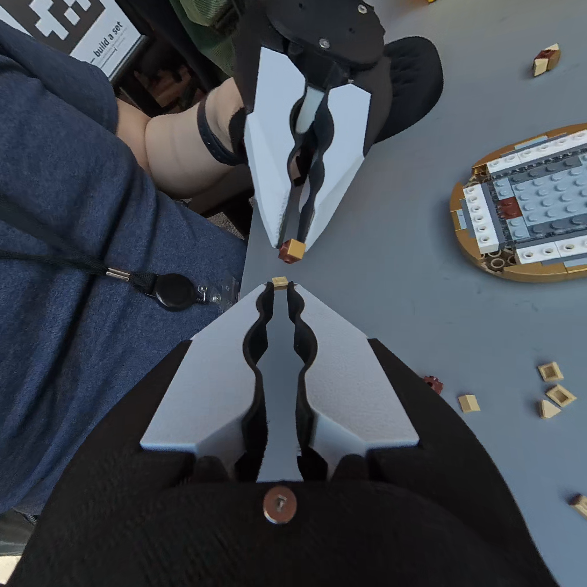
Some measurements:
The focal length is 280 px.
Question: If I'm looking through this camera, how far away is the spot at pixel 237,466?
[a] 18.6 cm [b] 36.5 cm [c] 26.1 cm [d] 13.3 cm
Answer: a

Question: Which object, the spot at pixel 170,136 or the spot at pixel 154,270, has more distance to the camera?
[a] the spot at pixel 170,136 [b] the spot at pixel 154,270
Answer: a

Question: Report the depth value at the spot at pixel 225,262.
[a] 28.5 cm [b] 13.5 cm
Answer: a

